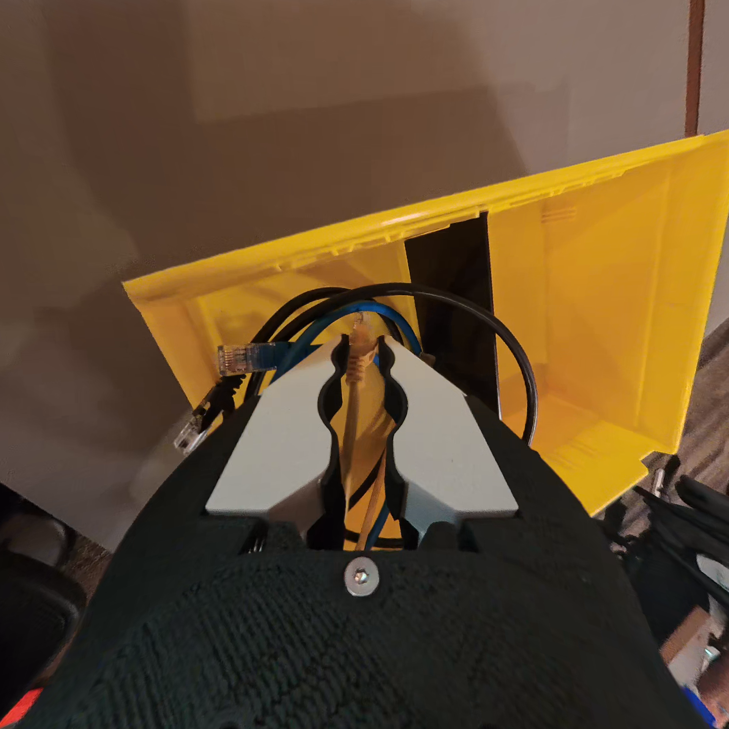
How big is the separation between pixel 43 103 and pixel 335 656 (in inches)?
8.50

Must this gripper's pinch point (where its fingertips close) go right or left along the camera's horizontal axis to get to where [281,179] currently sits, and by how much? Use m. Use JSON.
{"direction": "left", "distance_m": 0.046}

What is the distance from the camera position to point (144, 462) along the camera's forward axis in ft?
0.604

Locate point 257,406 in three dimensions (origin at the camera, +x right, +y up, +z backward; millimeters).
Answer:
(-32, -13, -92)

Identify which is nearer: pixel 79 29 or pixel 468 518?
pixel 468 518

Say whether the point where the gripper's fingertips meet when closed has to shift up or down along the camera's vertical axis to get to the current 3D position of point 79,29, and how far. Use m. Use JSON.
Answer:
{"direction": "up", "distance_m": 0.125}

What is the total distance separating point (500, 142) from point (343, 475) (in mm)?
248

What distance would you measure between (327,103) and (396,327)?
0.133 m

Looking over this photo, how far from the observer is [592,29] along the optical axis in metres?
0.220

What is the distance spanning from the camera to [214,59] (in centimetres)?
14.5

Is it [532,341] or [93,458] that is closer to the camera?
[93,458]

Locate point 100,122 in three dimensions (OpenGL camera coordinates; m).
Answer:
(-0.118, 0.108, -0.136)

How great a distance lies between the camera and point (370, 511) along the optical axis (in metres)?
0.192

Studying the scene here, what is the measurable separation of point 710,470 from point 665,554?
79.03 inches

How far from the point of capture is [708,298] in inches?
7.32

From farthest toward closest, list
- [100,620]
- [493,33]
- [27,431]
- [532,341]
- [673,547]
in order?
[673,547]
[532,341]
[493,33]
[27,431]
[100,620]

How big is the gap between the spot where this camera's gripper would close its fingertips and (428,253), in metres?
0.074

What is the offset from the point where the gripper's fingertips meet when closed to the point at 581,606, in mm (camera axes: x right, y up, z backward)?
(35, -53, 104)

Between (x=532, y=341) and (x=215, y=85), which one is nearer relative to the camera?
(x=215, y=85)

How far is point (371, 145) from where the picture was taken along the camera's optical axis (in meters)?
0.184

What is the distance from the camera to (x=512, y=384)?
29.0cm

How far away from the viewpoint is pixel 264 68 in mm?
154

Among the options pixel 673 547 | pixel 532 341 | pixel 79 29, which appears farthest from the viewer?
pixel 673 547

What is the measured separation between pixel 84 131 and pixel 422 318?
196mm

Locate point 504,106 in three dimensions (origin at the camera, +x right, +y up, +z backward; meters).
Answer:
(0.096, 0.178, -0.211)

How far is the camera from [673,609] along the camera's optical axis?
1.185m

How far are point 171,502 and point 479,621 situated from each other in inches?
2.46
